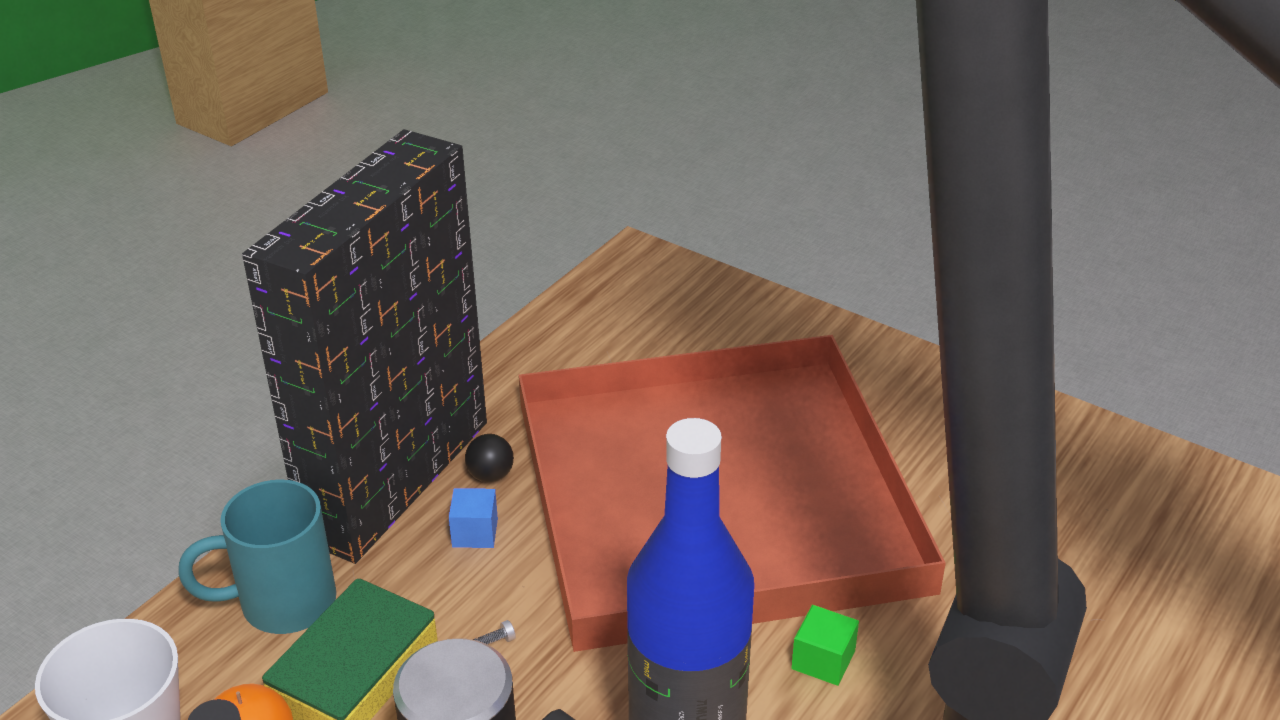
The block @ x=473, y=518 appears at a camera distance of 1.16 m.
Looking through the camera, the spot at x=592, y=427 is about 1.29 m away.
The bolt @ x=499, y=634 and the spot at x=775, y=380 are 0.37 m apart.
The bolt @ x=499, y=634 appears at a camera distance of 1.10 m.
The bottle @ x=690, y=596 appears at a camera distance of 0.86 m.
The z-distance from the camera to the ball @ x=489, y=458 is 1.21 m.
